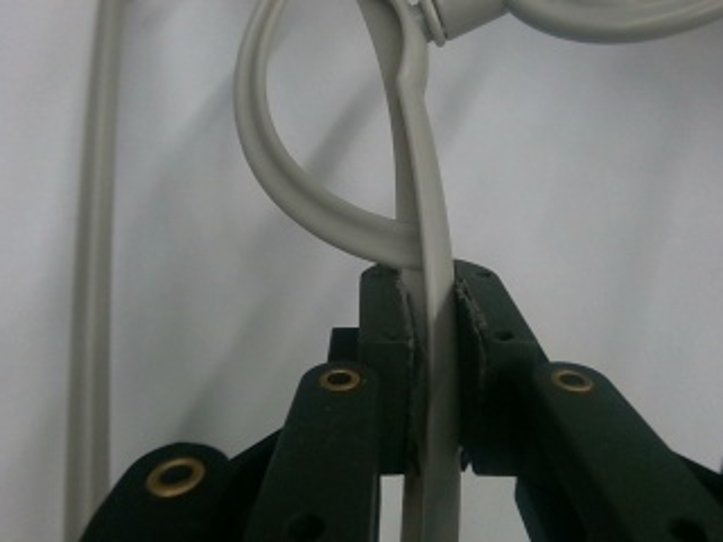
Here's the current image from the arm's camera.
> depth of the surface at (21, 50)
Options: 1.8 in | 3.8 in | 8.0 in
8.0 in
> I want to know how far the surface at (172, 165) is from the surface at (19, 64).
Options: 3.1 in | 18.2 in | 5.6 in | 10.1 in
3.1 in
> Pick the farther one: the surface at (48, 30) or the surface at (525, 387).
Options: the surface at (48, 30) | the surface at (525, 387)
the surface at (48, 30)
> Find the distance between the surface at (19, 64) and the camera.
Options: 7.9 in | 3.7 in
7.9 in
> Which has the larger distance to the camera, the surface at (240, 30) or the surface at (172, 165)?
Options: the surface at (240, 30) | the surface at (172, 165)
the surface at (240, 30)
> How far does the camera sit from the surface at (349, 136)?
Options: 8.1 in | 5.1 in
8.1 in
